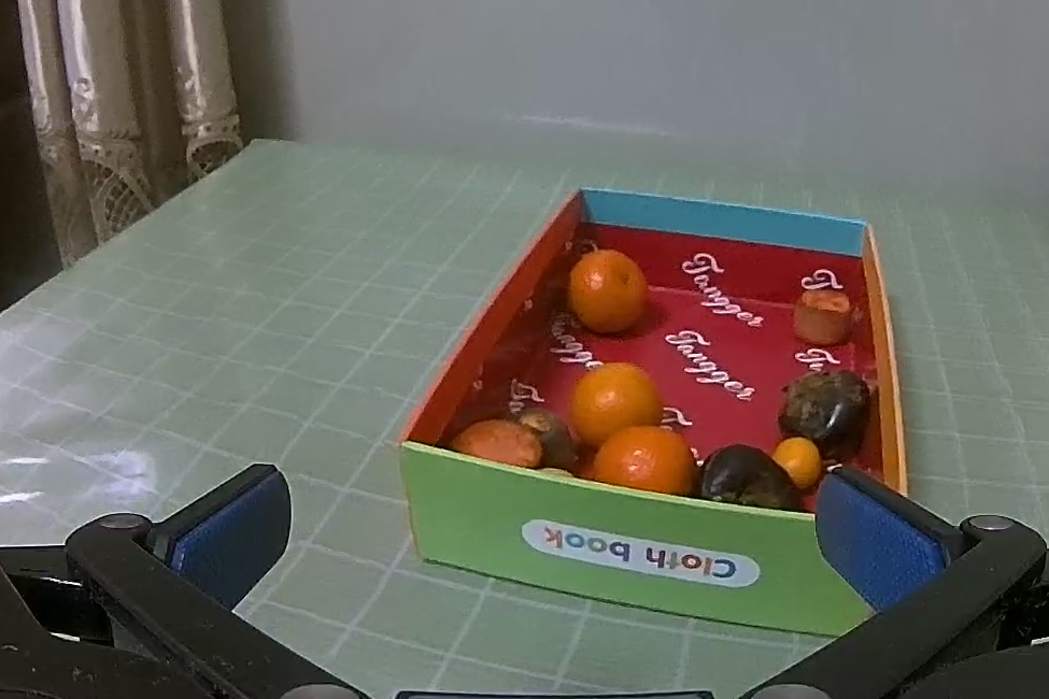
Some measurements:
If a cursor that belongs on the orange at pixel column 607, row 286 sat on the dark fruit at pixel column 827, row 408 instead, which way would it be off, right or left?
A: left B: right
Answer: B
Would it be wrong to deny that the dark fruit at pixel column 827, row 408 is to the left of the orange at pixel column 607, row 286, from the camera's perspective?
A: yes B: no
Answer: B
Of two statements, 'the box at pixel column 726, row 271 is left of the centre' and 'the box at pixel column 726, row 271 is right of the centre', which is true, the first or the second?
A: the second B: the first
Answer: A
